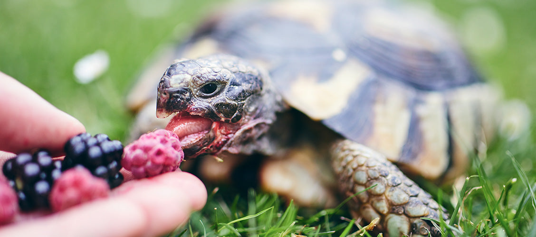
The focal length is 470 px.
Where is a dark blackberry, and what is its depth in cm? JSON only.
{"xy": [95, 156], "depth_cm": 15.1}
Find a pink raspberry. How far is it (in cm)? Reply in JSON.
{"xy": [153, 154], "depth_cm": 15.5}
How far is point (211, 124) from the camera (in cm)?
17.8
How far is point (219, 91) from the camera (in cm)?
17.6
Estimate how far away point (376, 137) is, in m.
0.211
